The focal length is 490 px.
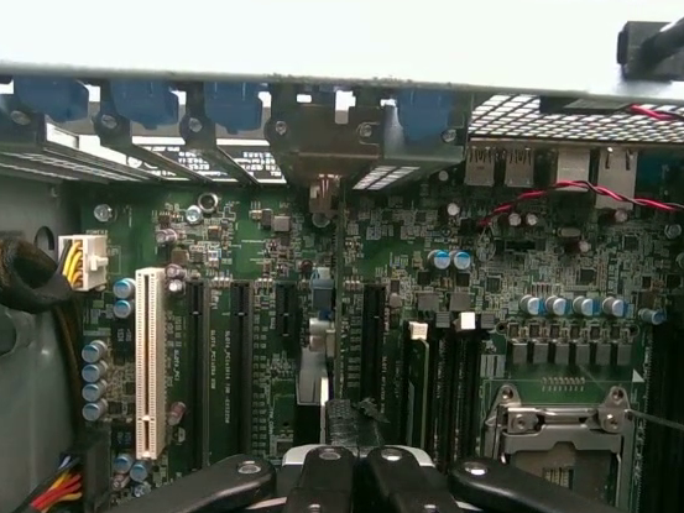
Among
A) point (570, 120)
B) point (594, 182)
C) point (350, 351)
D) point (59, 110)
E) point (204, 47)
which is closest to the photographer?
point (204, 47)

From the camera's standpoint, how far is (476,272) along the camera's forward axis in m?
0.234

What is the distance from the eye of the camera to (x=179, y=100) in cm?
11.2

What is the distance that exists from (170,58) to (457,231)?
17.8 centimetres

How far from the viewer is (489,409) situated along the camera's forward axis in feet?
0.778

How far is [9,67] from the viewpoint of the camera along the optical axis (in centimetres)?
7.3

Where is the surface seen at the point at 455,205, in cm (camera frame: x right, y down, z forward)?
(5.2, -2.3, 22.6)

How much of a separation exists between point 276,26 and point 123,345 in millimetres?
191

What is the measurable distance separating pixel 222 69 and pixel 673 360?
0.260m

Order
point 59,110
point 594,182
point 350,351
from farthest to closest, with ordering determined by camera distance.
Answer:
point 350,351
point 594,182
point 59,110

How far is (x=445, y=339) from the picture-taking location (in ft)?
0.750

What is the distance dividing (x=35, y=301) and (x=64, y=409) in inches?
3.12

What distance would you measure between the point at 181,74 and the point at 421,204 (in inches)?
6.57

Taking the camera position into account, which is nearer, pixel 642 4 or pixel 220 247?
pixel 642 4

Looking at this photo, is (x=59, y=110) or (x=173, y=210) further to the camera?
(x=173, y=210)

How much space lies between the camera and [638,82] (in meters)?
0.081

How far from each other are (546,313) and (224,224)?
0.522 ft

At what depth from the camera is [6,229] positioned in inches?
6.99

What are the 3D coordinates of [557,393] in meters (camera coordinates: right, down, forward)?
(0.106, 0.068, 0.239)

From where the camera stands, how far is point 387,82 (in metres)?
0.078

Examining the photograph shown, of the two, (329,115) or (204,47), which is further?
(329,115)

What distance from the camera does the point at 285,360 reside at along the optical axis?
0.755ft

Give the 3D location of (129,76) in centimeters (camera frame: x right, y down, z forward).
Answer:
(-3.3, -2.8, 7.5)
